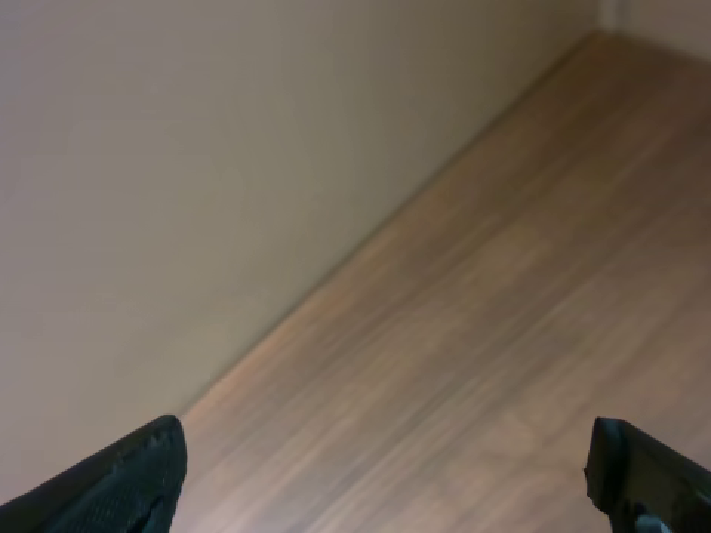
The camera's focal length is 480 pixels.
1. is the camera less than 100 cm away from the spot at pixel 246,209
yes
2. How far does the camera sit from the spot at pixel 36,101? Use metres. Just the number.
0.375
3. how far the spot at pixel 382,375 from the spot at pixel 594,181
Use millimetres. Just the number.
347
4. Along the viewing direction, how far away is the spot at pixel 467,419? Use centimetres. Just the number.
49.4
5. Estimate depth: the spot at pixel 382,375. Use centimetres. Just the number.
55.9
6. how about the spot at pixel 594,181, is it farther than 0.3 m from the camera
yes
